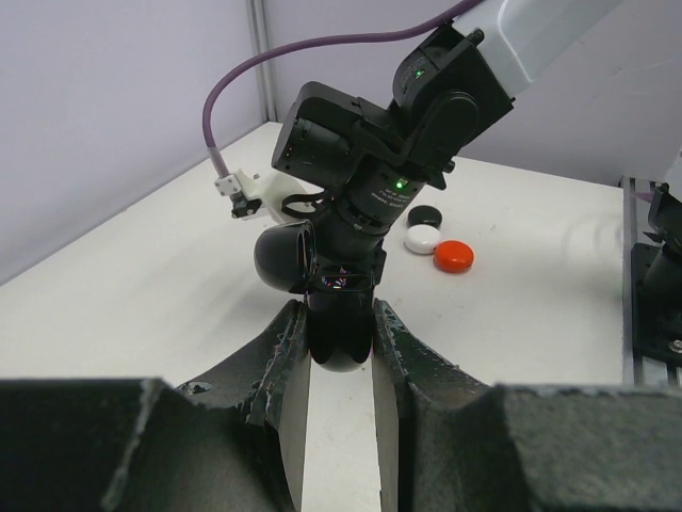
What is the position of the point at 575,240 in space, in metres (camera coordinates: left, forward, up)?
(-0.323, 0.571, 0.027)

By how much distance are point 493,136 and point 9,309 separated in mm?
789

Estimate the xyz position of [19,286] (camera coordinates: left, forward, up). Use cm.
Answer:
(41.1, 52.8, -3.4)

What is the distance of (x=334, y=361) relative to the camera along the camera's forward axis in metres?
0.127

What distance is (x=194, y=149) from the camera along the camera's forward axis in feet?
2.608

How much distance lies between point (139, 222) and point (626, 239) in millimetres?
704

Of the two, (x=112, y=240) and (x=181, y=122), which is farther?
(x=181, y=122)

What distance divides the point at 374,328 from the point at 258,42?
887 mm

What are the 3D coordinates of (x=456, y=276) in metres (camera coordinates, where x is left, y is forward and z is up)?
(-0.144, 0.522, -0.021)

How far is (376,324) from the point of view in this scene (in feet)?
0.391

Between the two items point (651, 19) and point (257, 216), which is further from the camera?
point (651, 19)

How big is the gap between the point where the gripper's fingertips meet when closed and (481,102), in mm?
207

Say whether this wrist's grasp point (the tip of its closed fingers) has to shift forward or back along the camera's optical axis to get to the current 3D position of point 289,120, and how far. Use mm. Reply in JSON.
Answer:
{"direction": "forward", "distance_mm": 161}

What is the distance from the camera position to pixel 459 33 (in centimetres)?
28.2

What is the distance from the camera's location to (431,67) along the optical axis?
0.280 m

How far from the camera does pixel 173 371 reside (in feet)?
1.388

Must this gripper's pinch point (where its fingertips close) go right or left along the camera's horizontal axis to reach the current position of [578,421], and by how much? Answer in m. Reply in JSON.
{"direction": "right", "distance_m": 0.018}

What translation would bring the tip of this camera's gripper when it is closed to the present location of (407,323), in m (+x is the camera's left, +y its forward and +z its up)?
(-0.073, 0.315, -0.053)

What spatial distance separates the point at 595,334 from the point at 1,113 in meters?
0.738

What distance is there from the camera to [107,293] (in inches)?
20.21

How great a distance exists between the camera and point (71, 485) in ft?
0.096

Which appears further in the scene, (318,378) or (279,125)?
(279,125)

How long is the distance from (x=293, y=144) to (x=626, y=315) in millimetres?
418

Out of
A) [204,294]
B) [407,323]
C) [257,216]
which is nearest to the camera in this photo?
[257,216]

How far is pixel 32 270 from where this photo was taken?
55.1cm

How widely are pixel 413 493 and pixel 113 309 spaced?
0.509 m

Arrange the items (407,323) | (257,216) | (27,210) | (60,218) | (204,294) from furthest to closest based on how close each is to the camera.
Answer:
(60,218), (27,210), (204,294), (407,323), (257,216)
